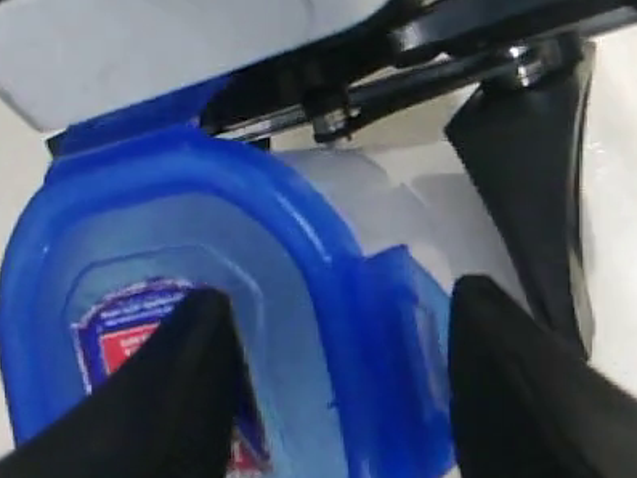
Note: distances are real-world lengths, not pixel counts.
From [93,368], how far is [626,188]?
195 mm

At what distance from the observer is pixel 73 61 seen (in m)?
0.112

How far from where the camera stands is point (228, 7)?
4.07 inches

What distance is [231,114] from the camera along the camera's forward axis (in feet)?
0.456

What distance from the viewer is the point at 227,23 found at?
4.15 inches

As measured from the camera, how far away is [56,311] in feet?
0.447

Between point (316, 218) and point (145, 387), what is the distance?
0.041m

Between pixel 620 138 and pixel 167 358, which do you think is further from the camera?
pixel 620 138

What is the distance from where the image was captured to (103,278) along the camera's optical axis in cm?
13.2

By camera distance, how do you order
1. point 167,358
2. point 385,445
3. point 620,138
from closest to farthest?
point 167,358 < point 385,445 < point 620,138

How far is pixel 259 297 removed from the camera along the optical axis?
122mm

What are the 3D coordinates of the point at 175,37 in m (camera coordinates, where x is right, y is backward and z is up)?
(-0.020, -0.108, 0.028)

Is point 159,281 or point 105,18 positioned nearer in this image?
point 105,18

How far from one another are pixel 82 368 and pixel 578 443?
88 mm

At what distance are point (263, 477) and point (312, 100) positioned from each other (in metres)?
0.061

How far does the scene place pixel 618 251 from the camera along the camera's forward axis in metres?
0.267

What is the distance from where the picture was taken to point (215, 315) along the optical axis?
107 millimetres

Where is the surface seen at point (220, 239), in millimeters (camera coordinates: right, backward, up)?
(-15, -123, 0)

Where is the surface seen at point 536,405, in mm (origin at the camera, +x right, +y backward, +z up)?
(22, -83, -17)

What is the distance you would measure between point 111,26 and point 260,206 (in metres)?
0.034

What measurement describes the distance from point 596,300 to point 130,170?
0.191 meters

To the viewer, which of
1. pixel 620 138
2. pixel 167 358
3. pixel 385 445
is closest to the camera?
pixel 167 358

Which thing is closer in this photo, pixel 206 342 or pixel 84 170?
pixel 206 342
